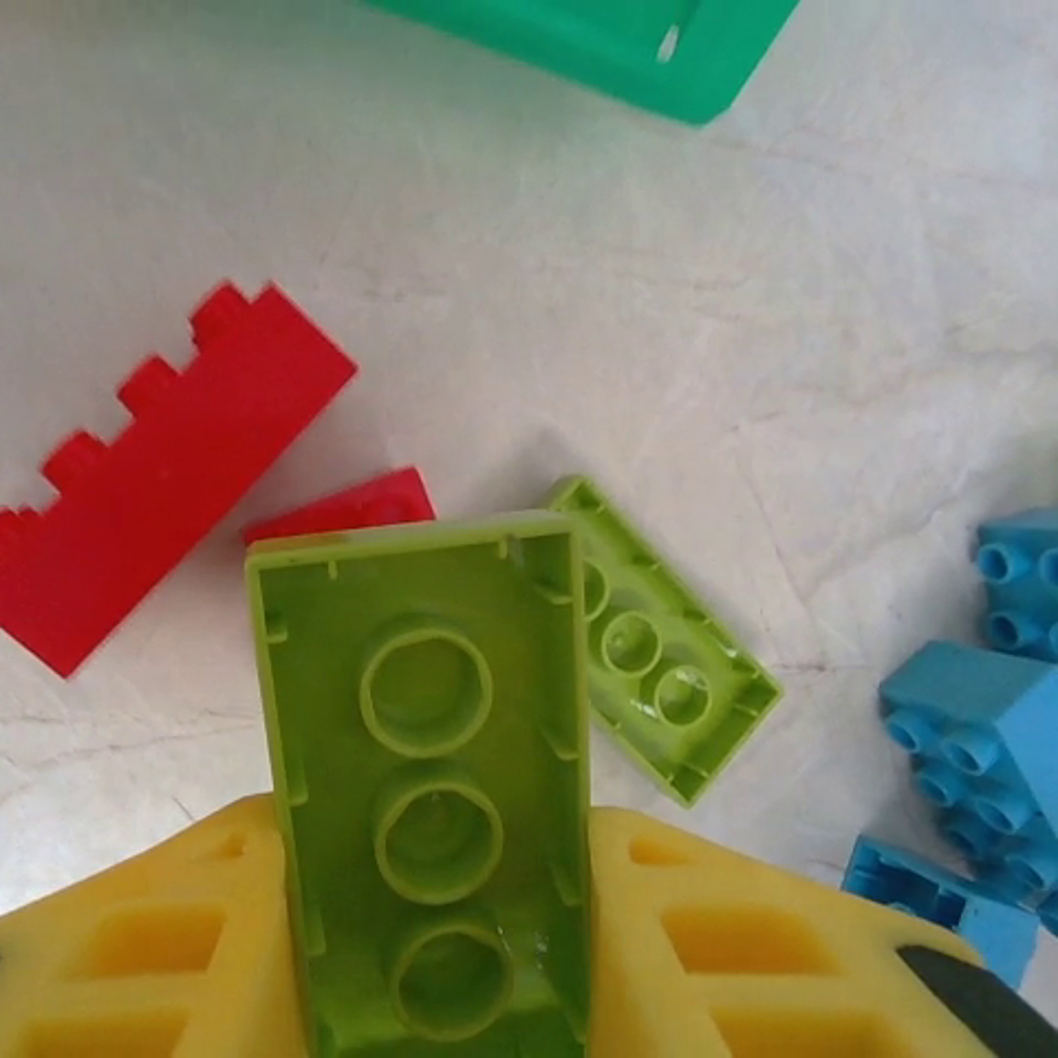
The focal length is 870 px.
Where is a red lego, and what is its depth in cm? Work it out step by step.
Position in the image: (69, 567)
Edges: (0, 624), (305, 319)
Span in pixels = sqrt((305 - 0)^2 + (624 - 319)^2) = 431 px
Actual span: about 6.2 cm
Distance from the camera = focal length * actual span / span in pixels = 870 * 6.2 / 431 = 12.5 cm
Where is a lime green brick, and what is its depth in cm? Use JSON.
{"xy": [422, 666], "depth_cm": 8.8}
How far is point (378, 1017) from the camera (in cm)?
9.2
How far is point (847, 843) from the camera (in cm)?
19.8
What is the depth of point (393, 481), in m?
0.148
